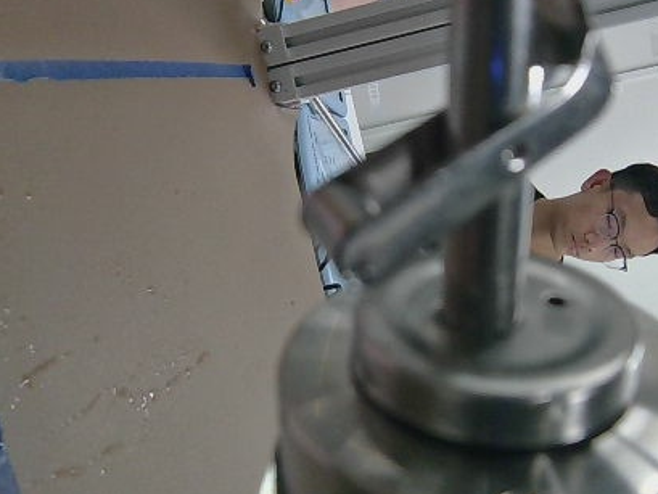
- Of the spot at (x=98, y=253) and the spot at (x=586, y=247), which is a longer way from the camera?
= spot at (x=586, y=247)
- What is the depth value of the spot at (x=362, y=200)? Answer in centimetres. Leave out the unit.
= 13.8
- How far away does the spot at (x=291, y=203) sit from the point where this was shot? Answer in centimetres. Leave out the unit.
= 63.7
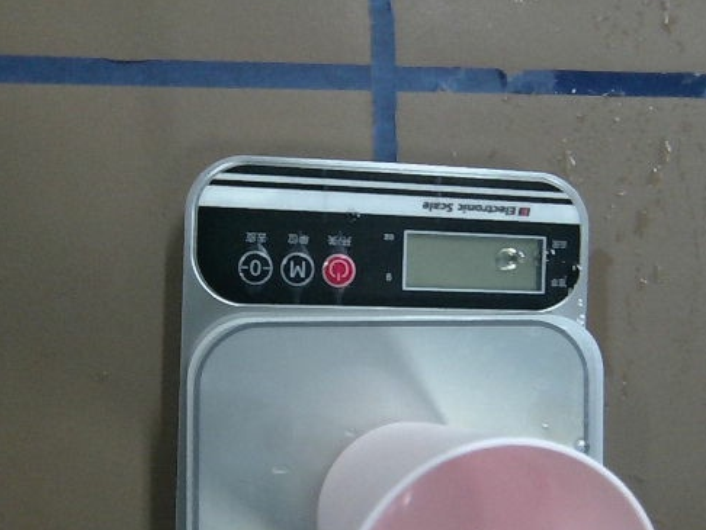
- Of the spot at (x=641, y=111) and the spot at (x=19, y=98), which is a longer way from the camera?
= spot at (x=641, y=111)
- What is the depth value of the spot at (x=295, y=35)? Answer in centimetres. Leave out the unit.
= 26.0
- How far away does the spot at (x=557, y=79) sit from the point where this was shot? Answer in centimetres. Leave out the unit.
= 27.9
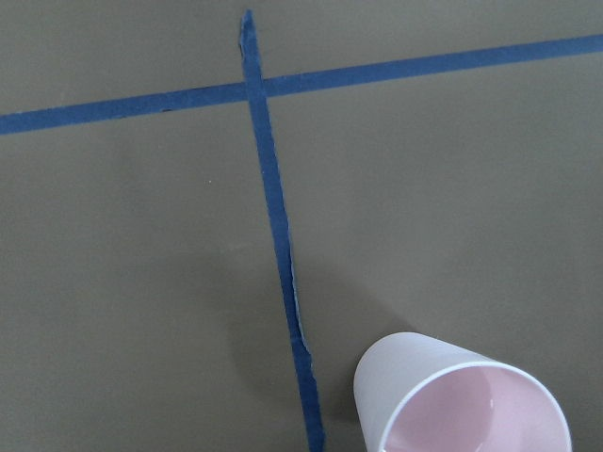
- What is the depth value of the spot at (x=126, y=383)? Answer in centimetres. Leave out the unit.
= 23.1
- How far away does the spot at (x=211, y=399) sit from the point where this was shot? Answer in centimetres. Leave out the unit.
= 23.6
